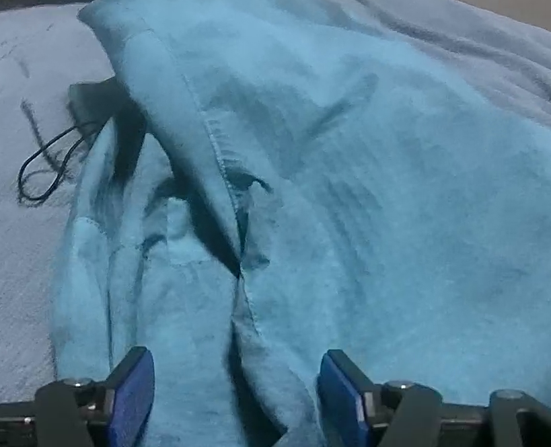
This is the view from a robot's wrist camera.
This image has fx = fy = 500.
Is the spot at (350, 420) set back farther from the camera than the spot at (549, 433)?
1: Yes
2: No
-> 1
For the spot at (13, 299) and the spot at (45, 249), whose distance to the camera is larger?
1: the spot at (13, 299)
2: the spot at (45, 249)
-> 2
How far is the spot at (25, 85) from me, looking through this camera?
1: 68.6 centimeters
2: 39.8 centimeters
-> 2
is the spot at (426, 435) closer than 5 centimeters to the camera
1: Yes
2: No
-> 2
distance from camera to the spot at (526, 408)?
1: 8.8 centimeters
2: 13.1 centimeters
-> 1
